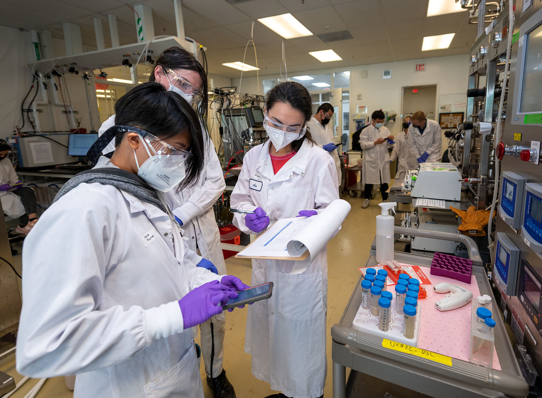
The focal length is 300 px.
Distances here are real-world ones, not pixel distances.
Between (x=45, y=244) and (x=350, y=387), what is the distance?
1.14 metres

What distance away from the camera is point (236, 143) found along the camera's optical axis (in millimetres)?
4336

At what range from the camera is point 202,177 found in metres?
1.59

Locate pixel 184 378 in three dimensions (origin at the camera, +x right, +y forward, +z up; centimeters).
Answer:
(-23, 80, -48)

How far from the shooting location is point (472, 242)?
50.2 inches

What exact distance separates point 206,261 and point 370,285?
555 millimetres

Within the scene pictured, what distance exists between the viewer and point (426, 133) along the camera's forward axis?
4.72 m

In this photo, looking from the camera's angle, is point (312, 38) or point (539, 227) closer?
point (539, 227)

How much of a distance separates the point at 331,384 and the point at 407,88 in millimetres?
7920

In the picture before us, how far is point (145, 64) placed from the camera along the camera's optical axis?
3758 millimetres

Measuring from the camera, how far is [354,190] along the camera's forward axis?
18.9 feet

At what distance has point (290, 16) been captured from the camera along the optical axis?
4.18 metres

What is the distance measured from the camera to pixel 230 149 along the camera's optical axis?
14.3ft

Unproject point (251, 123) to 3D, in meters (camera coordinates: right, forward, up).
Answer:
(-0.24, 3.82, 0.95)

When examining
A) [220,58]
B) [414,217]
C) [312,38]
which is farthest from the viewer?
[220,58]

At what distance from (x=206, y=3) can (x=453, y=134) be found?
124 inches

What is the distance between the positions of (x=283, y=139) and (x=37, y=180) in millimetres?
4513

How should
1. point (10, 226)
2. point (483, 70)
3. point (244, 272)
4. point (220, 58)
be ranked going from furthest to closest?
point (220, 58)
point (10, 226)
point (244, 272)
point (483, 70)

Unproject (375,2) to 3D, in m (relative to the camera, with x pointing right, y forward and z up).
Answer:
(1.29, 3.71, 2.41)

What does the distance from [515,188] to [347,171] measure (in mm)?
4960

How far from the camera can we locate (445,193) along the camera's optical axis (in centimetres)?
214

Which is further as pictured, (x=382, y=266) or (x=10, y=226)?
(x=10, y=226)

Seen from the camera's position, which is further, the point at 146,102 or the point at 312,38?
the point at 312,38
